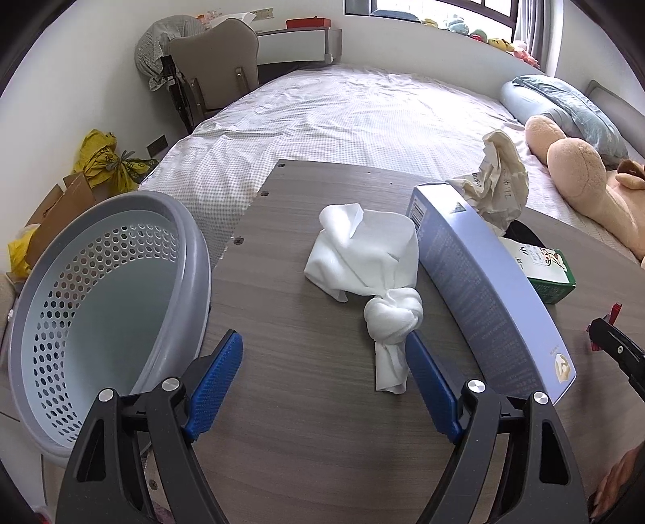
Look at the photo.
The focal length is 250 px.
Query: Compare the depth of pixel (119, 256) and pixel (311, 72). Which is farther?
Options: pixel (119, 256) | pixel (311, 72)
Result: pixel (311, 72)
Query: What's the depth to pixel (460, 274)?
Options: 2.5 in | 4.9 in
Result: 4.9 in
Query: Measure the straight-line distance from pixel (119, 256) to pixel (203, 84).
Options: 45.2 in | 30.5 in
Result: 45.2 in
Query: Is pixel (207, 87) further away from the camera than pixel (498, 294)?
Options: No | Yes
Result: Yes
